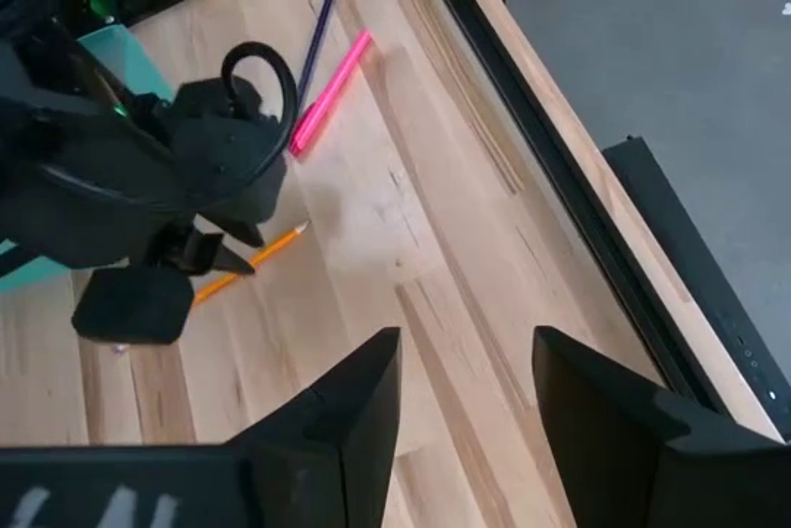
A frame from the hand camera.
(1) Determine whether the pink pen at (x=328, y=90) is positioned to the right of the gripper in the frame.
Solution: nope
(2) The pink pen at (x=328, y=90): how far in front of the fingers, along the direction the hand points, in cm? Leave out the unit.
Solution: 36.0
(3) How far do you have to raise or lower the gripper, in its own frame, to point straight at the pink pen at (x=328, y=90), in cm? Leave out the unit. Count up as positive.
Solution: 5.2
